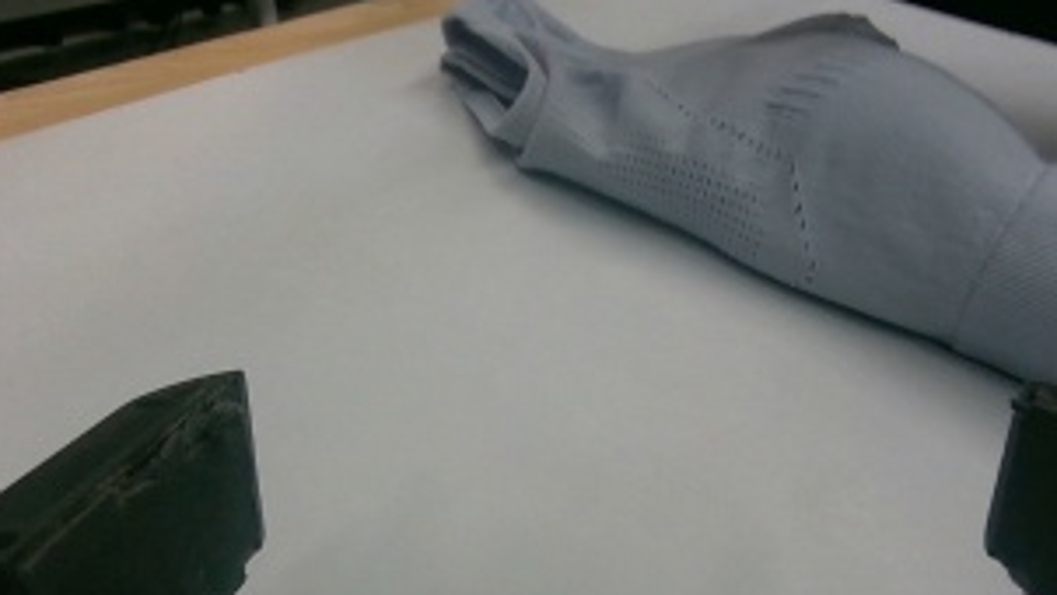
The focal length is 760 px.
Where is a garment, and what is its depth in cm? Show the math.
Pixel: (827, 183)
Endpoints: (784, 281), (890, 41)
Size in the image = √((890 − 784)² + (281 − 41)²) = 262 px
True size ≈ 9.0 cm
Depth = focal length × true size ÷ size in the image = 760 × 9.0 ÷ 262 = 26.1 cm
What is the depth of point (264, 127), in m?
0.339
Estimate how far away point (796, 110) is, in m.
0.257
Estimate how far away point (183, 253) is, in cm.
26.9
